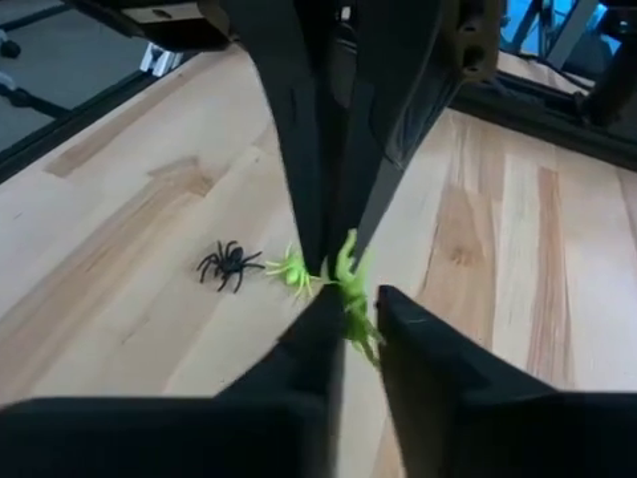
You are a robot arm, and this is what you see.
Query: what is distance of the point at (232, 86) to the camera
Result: 347 millimeters
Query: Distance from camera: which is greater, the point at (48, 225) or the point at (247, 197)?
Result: The point at (247, 197)
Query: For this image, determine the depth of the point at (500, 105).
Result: 371 millimeters
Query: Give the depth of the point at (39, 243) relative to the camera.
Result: 212 millimeters
